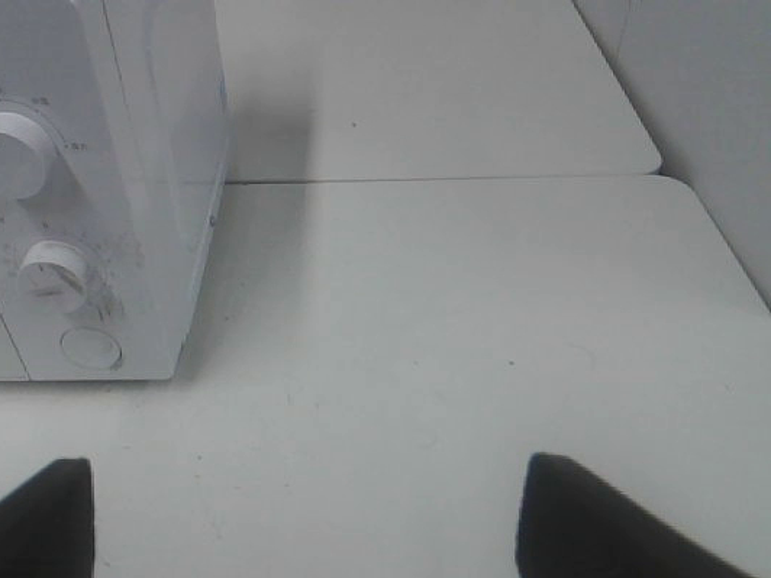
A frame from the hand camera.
Does the direction the gripper faces take it within 5 cm of the microwave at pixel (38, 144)?
A) No
B) Yes

A

Relative to the hand, does the round button at pixel (90, 348) fall on the left or right?
A) right
B) left

B

For this image, determine the depth of the round button at pixel (90, 348).
A) 83.4 cm
B) 43.5 cm

B

Moving forward 30 cm along where it's aimed, does the hand stay short of the microwave?
A) Yes
B) No

B

